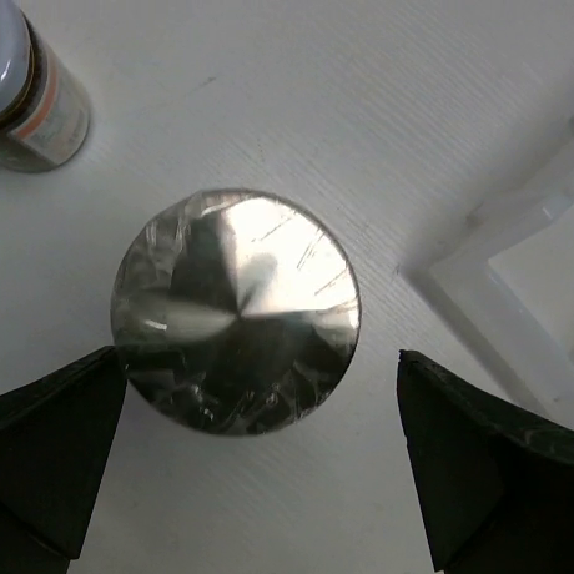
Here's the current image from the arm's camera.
Q1. teleop here, will the faceted silver round lid at (237, 302) fit between the pads at 4 in open?
A1. Yes

